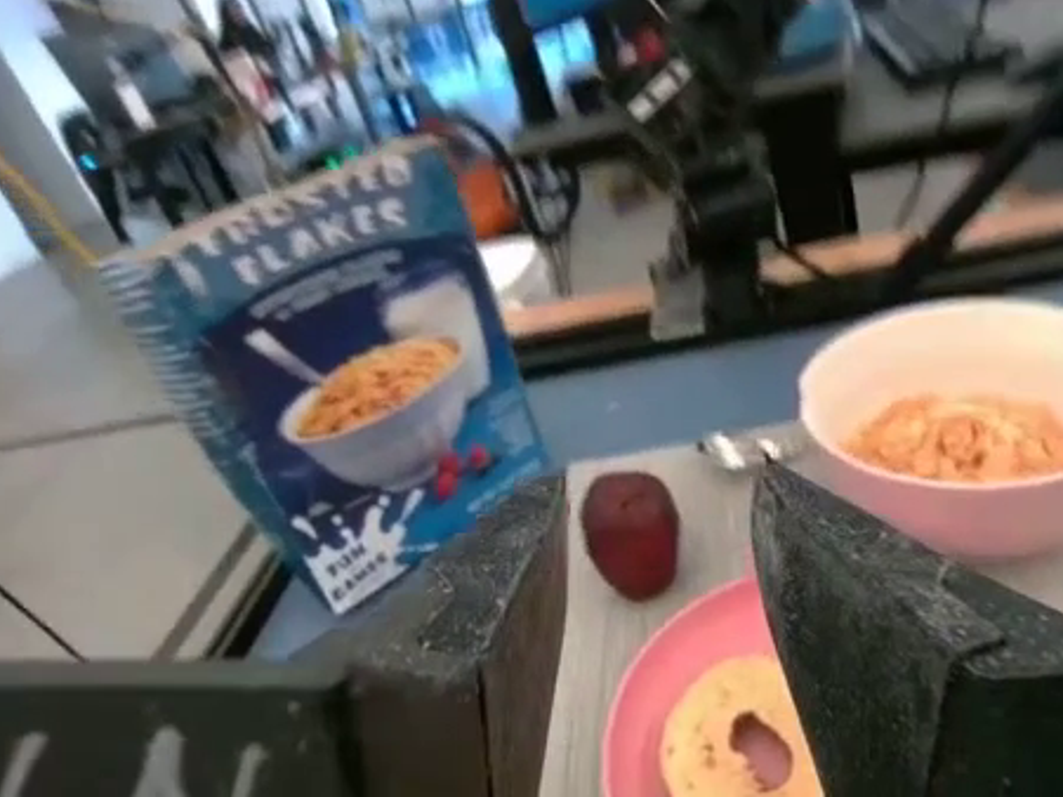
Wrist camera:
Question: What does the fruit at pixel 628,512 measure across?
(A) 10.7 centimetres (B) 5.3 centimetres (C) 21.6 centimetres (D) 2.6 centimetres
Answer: (B) 5.3 centimetres

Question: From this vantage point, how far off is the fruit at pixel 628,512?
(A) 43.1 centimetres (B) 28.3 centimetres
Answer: (A) 43.1 centimetres

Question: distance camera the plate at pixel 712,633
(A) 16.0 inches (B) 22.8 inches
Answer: (A) 16.0 inches

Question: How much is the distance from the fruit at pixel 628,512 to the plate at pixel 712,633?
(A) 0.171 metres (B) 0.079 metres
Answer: (B) 0.079 metres

